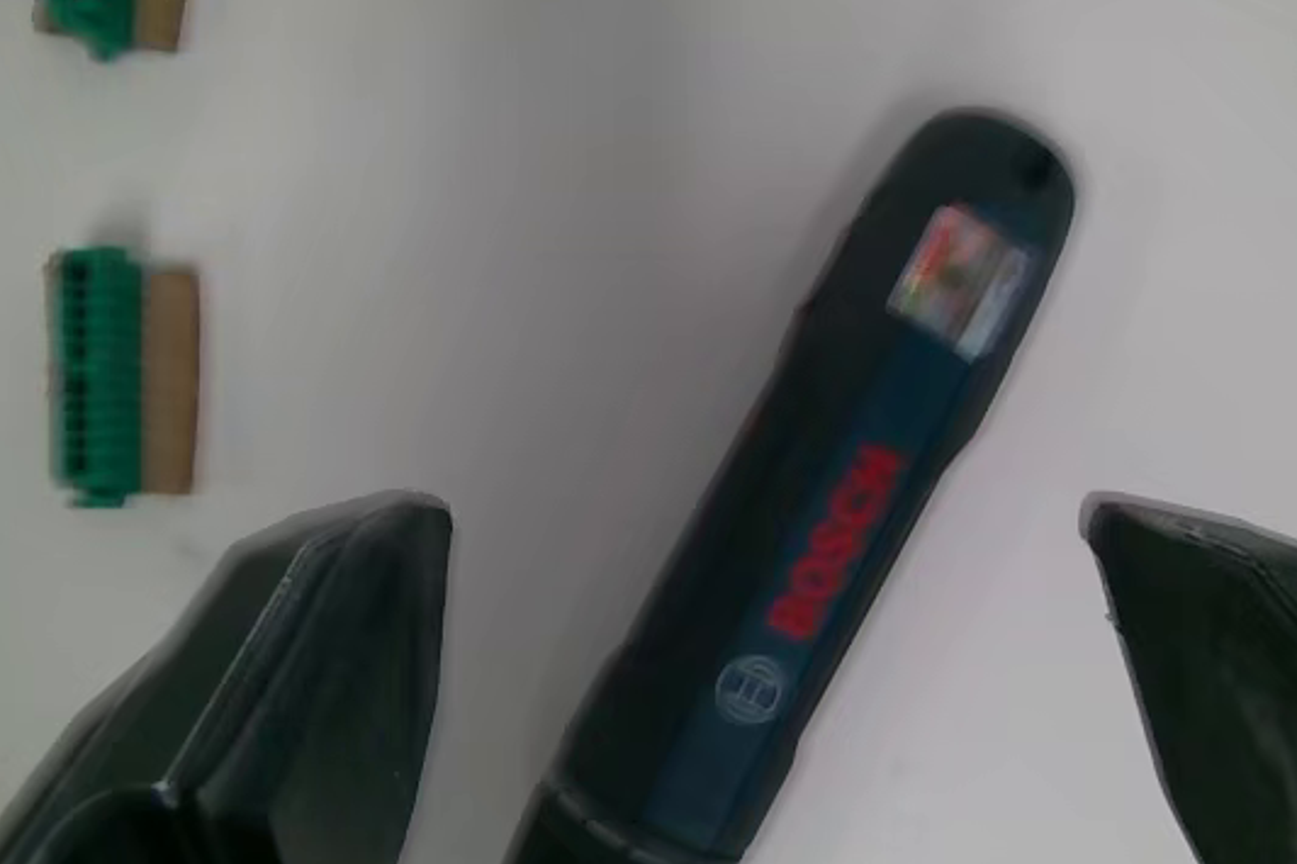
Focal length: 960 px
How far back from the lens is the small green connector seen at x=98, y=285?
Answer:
~17.5 cm
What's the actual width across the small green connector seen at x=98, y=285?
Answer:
~1.5 cm
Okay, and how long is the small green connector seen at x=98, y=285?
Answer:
~4.8 cm
